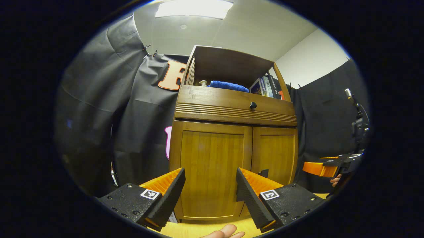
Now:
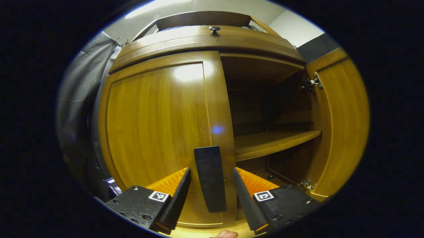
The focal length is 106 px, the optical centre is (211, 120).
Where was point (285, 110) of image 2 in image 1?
hidden
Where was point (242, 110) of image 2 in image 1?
hidden
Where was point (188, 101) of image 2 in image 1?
[236, 155]
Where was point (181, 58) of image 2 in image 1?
[234, 130]
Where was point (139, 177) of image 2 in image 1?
[200, 188]
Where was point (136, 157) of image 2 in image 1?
[203, 178]
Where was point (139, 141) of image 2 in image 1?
[208, 170]
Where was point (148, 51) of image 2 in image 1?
[214, 116]
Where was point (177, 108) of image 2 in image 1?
[231, 157]
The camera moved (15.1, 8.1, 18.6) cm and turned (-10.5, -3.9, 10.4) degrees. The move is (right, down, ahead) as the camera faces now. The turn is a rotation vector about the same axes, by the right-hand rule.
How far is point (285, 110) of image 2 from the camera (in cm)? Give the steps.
Match in image 1: hidden, so can't triangulate
Estimated depth ~ 32.5 cm
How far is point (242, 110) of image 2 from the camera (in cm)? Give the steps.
Match in image 1: hidden, so can't triangulate
Estimated depth ~ 49.1 cm
